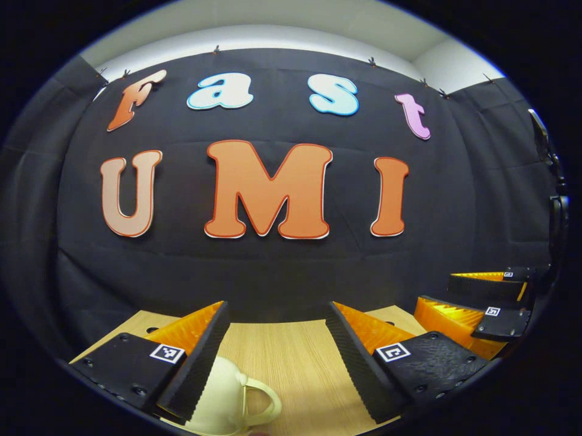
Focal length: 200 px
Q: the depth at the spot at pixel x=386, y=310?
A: 0.636 m
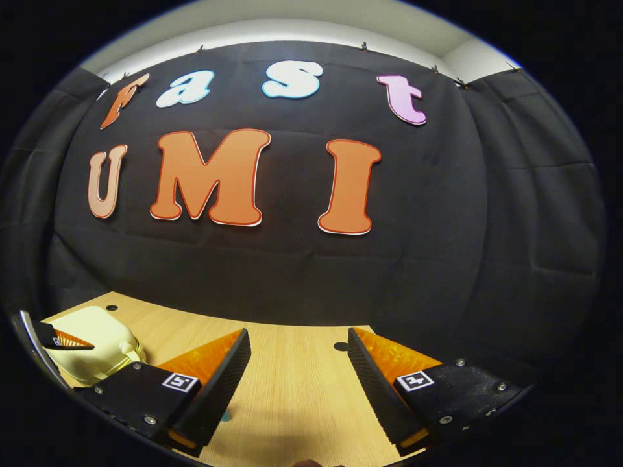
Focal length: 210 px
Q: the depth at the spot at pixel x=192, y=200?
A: 0.518 m
